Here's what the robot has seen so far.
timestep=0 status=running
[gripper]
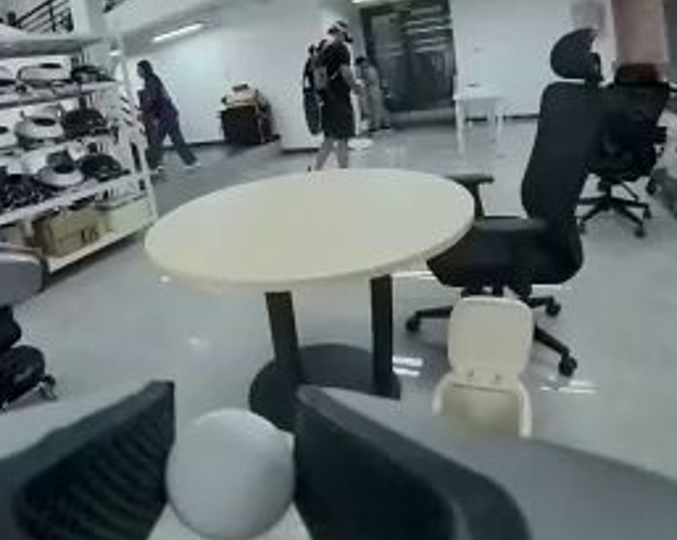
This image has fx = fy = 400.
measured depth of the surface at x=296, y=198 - 1.2m
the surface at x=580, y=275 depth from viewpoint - 2.0m
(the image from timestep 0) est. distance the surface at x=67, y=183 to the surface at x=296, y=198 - 2.2m
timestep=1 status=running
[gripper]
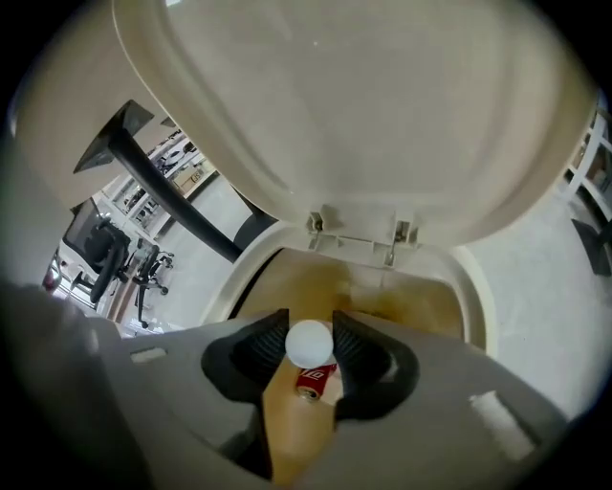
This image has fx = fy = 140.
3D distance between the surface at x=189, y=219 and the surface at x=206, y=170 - 2.3m
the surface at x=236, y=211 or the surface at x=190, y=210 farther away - The surface at x=236, y=211
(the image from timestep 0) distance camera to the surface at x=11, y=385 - 1.1m
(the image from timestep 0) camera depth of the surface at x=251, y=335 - 1.8m
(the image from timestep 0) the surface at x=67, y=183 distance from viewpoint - 2.3m
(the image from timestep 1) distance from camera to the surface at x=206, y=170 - 1.9m
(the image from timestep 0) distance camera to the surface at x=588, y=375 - 1.4m
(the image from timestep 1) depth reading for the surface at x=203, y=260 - 0.8m
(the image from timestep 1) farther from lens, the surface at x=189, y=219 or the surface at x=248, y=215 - The surface at x=248, y=215
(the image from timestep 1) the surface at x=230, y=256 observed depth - 0.5m
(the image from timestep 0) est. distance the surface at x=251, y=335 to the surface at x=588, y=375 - 1.3m
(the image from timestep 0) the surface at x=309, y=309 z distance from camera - 2.0m
